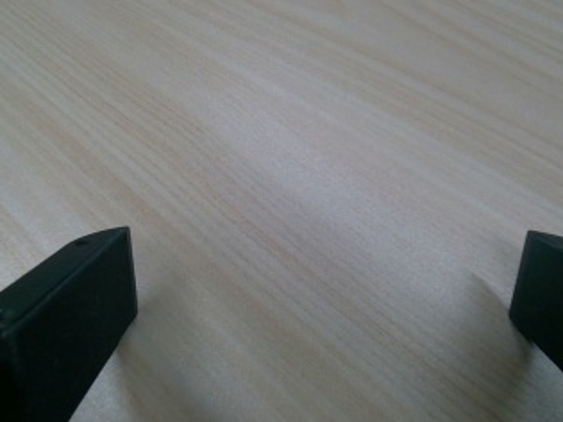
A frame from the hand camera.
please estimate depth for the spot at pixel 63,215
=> Roughly 0.109 m
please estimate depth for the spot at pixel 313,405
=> Roughly 0.087 m
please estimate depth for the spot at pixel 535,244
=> Roughly 0.074 m
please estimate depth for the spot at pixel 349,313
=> Roughly 0.096 m
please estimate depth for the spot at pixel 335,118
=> Roughly 0.124 m
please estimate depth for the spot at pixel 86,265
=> Roughly 0.066 m
